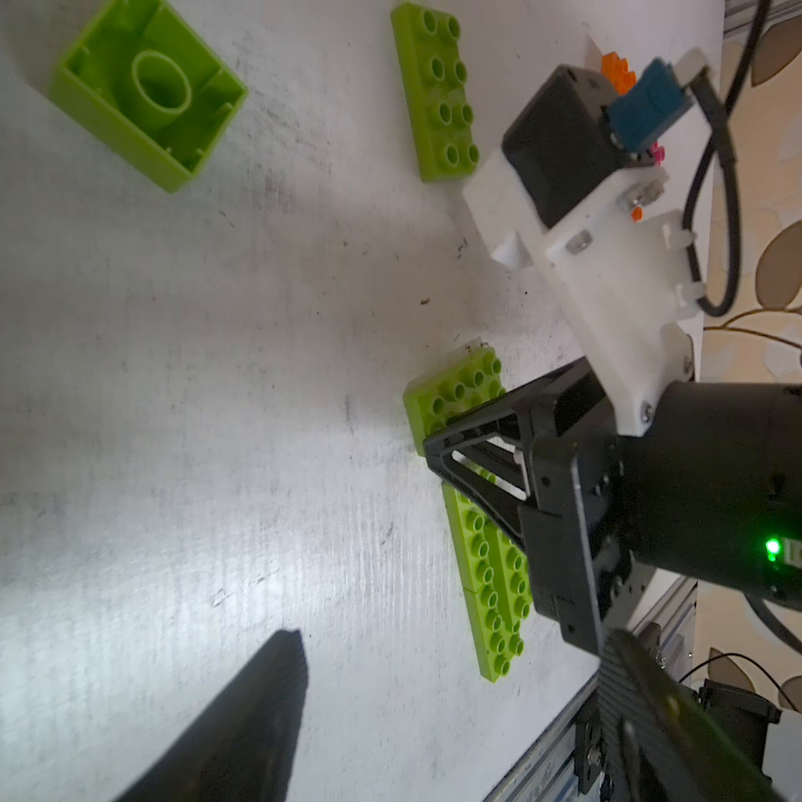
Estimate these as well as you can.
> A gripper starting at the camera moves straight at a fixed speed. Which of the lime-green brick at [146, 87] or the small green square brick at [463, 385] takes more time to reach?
The small green square brick
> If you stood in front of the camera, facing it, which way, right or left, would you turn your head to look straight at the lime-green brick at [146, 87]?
Right
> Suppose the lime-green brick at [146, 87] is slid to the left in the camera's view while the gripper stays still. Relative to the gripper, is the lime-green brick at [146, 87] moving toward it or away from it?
Away from it
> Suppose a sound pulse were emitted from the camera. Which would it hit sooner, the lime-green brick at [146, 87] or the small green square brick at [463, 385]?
The lime-green brick
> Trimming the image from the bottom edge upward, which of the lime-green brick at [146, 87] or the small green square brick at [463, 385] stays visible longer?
The lime-green brick
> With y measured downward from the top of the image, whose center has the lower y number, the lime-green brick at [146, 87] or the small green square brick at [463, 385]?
The lime-green brick
